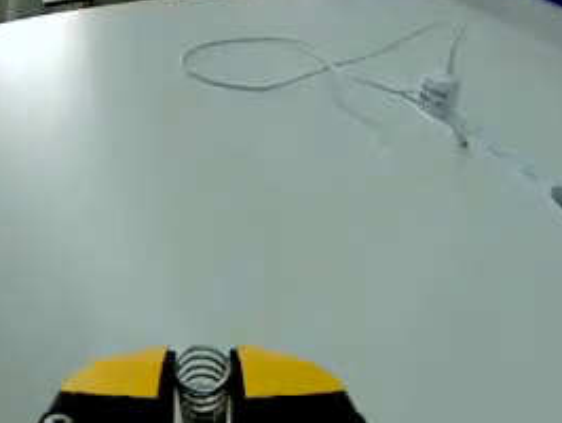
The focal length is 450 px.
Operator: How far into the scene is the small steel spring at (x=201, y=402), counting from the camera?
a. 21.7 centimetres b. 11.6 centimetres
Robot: b
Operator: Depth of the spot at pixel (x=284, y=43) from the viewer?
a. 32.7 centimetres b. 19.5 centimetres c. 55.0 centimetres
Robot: c
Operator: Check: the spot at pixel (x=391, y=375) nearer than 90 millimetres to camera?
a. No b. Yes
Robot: a
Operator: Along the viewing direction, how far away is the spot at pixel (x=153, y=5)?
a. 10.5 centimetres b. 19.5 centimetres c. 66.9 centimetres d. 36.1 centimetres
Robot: c
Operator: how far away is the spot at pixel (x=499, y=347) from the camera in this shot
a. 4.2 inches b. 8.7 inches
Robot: b
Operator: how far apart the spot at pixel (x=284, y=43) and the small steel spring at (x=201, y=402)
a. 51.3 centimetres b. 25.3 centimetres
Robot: a
